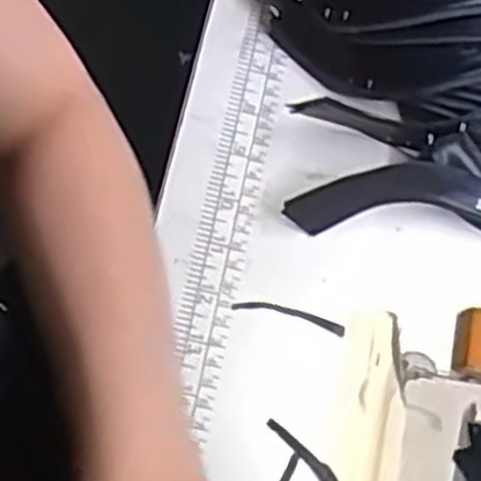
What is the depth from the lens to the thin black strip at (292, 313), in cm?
42.8
